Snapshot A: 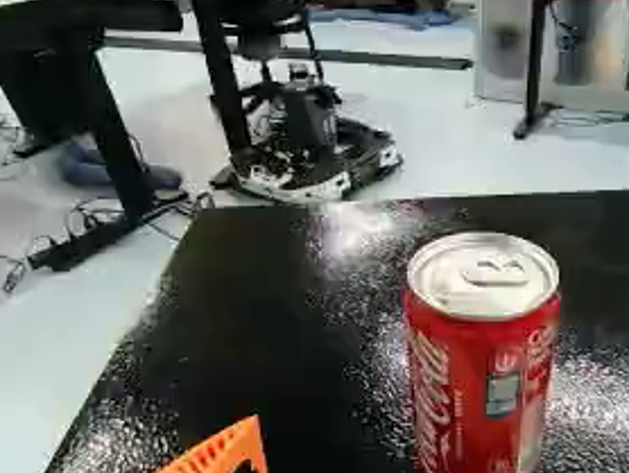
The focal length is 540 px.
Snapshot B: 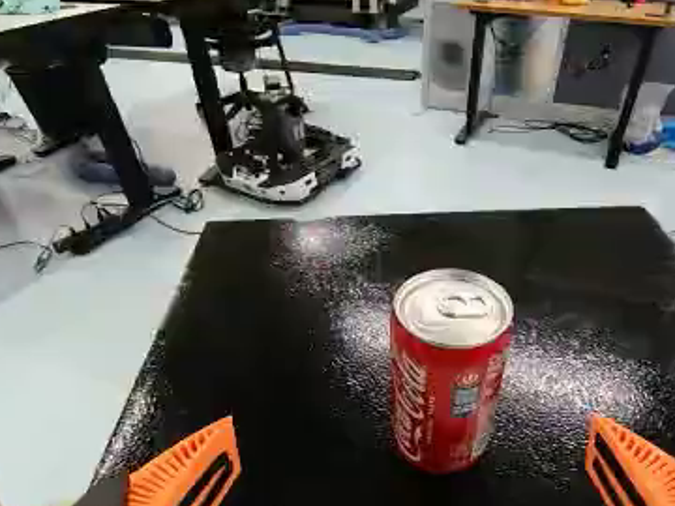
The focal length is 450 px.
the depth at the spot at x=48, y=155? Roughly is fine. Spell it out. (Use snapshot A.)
Three hundred seventeen centimetres
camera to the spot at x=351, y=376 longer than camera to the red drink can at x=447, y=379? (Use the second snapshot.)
Yes
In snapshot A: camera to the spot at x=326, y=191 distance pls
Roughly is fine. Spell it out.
Two hundred twenty-four centimetres
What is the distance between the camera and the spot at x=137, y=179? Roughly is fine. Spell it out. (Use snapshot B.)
Two hundred thirteen centimetres
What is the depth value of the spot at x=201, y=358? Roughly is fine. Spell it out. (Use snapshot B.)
Thirty-three centimetres
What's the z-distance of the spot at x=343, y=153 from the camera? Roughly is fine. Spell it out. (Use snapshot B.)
Two hundred forty-four centimetres
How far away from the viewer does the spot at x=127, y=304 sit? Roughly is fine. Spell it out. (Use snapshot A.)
One hundred eighty-nine centimetres
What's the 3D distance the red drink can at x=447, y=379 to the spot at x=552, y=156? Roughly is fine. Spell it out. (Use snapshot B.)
Two hundred seventy-seven centimetres
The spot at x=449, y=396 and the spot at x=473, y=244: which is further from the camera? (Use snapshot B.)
The spot at x=473, y=244
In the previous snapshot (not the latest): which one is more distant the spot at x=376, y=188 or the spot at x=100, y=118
The spot at x=376, y=188
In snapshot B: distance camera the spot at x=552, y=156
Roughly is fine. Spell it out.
Two hundred sixty-one centimetres
